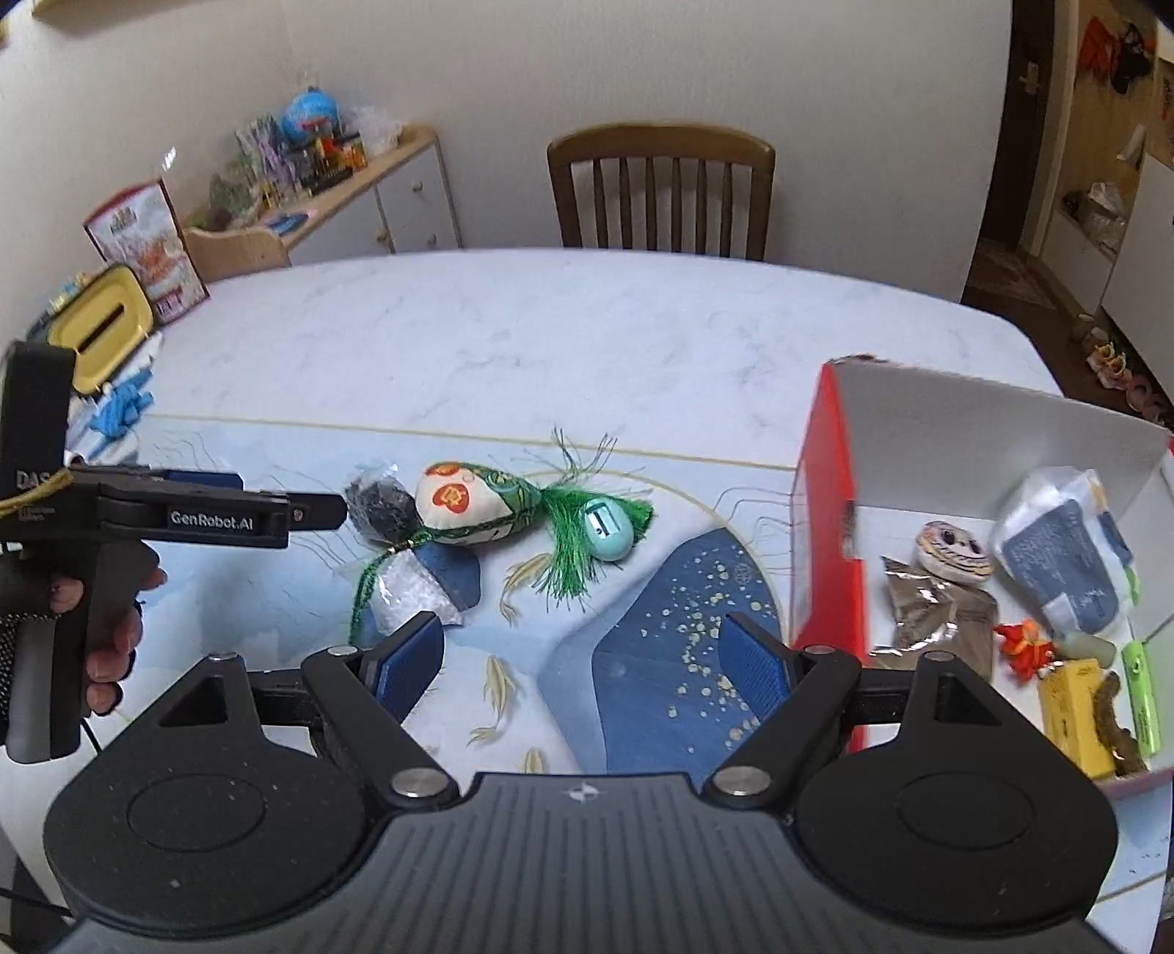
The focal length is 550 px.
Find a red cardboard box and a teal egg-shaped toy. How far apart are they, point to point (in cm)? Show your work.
Red cardboard box: at (830, 514), depth ≈ 22.5 cm
Teal egg-shaped toy: at (606, 525), depth ≈ 31.7 cm
Gap in the image plane ≈ 9.6 cm
Depth gap = 31.7 - 22.5 = 9.2 cm
Total distance = sqrt(gap in the image plane^2 + depth gap^2) = sqrt(9.6^2 + 9.2^2) = 13.3 cm
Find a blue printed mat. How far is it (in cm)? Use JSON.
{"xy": [661, 610], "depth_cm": 30.0}
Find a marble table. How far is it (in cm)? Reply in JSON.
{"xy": [514, 346], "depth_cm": 47.7}
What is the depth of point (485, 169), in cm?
113.2
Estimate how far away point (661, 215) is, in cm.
107.4
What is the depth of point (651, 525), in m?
0.338
